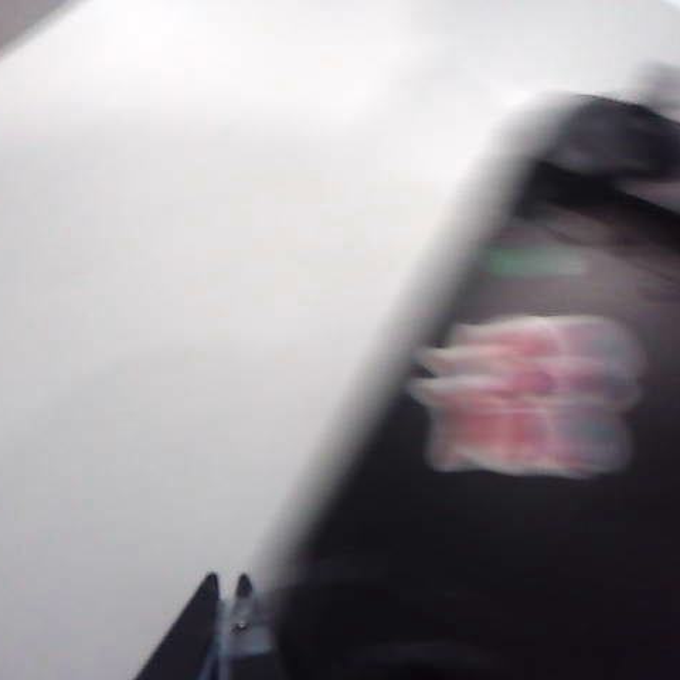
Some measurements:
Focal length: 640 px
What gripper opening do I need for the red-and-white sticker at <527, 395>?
5.5 centimeters

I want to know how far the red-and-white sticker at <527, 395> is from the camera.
15.1 centimeters

